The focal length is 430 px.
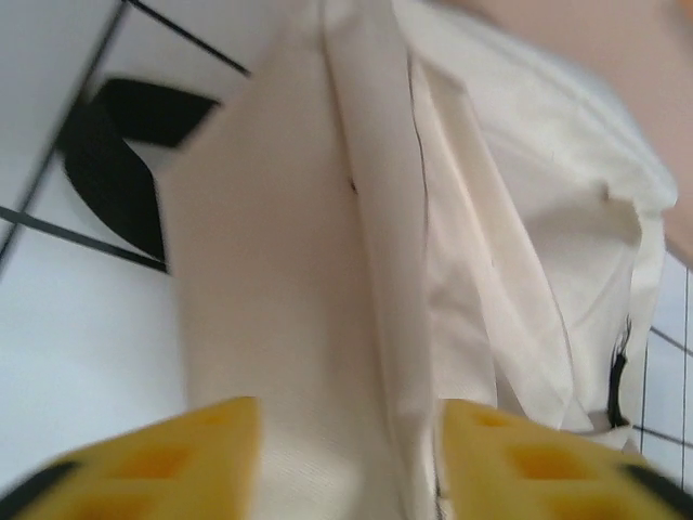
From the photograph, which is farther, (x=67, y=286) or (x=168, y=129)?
(x=168, y=129)

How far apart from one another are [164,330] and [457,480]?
134 mm

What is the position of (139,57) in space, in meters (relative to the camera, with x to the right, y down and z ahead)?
(-0.085, -0.084, 0.175)

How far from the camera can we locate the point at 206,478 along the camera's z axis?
0.061 m

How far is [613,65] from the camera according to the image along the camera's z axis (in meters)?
0.305

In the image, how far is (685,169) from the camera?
15.37 inches

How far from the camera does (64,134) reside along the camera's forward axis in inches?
6.21

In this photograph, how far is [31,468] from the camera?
14.4 cm

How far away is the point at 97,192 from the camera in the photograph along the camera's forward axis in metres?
0.156

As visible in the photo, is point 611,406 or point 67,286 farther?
point 611,406

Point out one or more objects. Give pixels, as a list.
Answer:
- student bag (325, 271)

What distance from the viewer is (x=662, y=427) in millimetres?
425

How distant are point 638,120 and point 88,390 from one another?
420 millimetres

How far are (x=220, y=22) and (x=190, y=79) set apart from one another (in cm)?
3.4

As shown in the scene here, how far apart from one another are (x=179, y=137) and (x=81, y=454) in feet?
0.471

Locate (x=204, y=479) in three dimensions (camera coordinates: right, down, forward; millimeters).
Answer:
(-20, 31, 61)

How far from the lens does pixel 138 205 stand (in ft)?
0.532

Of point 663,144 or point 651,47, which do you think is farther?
point 663,144
